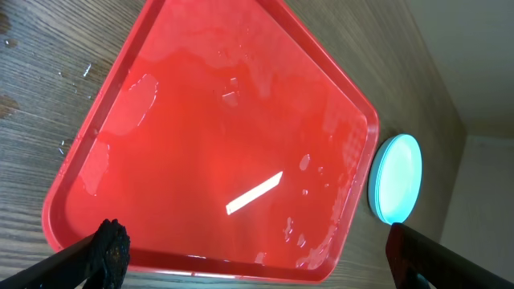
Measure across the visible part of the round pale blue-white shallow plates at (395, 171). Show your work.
Physical span ≈ 18.3 cm
Endpoints: (387, 223), (402, 133)
Span in pixels = √((402 - 387)² + (223 - 133)²) = 91 px
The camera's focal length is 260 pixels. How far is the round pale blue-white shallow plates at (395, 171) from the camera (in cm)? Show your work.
Distance from the camera = focal length · physical span / span in pixels = 260 · 18.3 / 91 = 52.3 cm
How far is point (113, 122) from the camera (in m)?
0.205
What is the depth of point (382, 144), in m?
0.502
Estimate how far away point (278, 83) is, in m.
0.311
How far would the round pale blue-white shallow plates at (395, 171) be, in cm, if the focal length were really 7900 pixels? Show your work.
Distance from the camera = focal length · physical span / span in pixels = 7900 · 18.3 / 91 = 1588.7 cm
